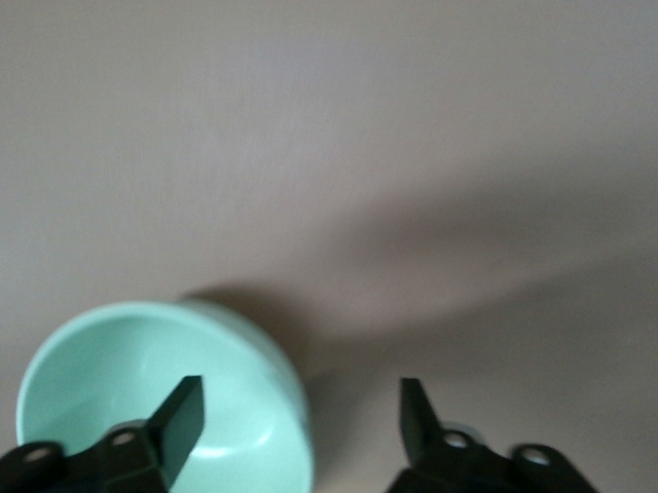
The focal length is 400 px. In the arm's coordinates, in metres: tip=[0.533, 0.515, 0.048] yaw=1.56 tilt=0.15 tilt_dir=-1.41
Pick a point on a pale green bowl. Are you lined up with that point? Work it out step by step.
Pale green bowl: at (104, 372)
Going straight down, the gripper lands at: (324, 347)
Offset right in the image ≈ -0.117 m
Offset up in the image ≈ -0.012 m
Image right, in the arm's axes = (cos(yaw), sin(yaw)) = (cos(1.56), sin(1.56)) = (0.011, 1.000)
Image up, in the arm's axes = (-sin(yaw), cos(yaw)) = (-1.000, 0.011)
Move = offset right × image right + offset up × image up = -0.117 × (0.011, 1.000) + (-0.012) × (-1.000, 0.011) = (0.011, -0.117) m
New position = tip + move = (0.533, 0.515) + (0.011, -0.117) = (0.544, 0.398) m
Length of the move = √(0.011² + (-0.117)²) = 0.118 m
Lined up (within 0.02 m)? 0.118 ≥ 0.02, so no
